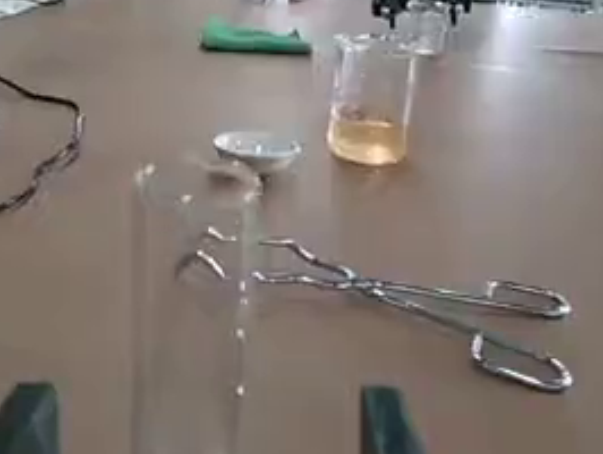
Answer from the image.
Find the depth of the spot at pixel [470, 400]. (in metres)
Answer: approx. 0.419 metres
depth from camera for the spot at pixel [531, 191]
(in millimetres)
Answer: approx. 715 millimetres
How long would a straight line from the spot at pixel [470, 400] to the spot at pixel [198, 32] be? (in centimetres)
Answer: approx. 92.7 centimetres
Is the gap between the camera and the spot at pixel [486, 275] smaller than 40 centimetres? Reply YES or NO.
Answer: NO
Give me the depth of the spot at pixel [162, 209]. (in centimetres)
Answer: approx. 12.4 centimetres
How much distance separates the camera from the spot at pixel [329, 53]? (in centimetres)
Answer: approx. 119.7 centimetres
